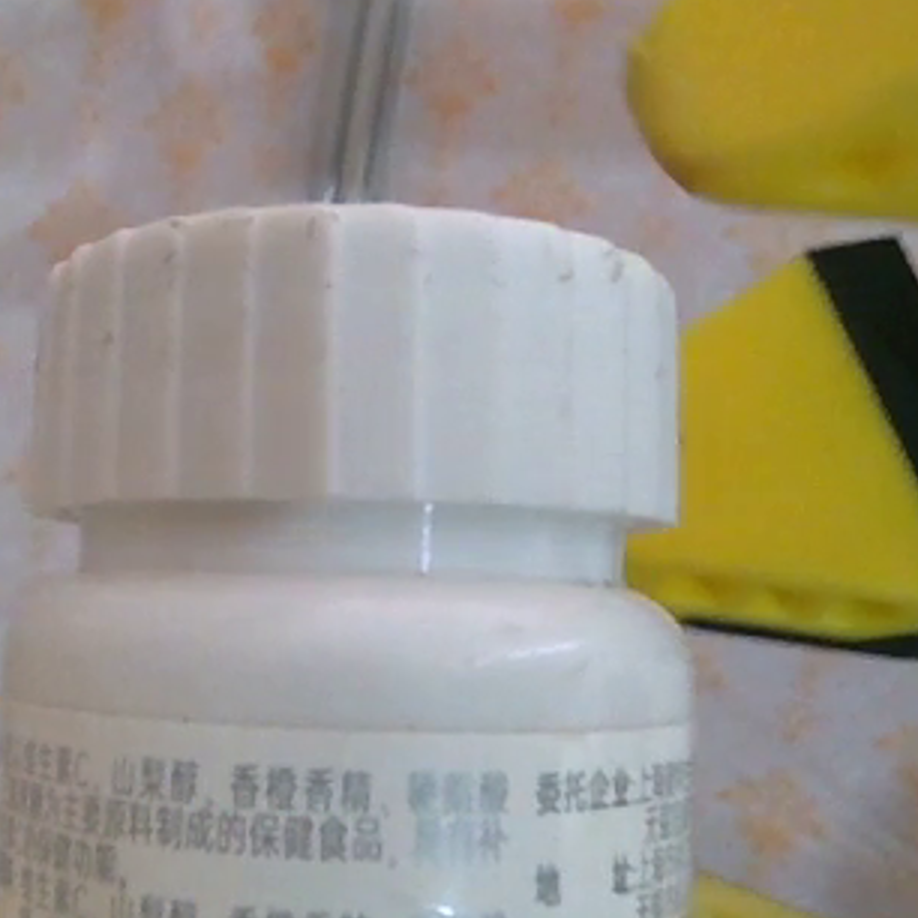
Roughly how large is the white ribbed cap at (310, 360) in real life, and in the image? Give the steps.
Real size ≈ 3.8 cm
Edge pixels: (39, 357), (675, 366)
Size in the image = √((675 - 39)² + (366 - 357)²) = 636 px
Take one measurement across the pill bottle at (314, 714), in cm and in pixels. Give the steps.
Real size ≈ 3.8 cm
Edge pixels: (4, 714), (688, 714)
Size in the image = 688 - 4 = 684 px
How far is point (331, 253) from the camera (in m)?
0.060
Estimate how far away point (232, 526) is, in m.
0.061
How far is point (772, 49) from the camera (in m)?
0.083
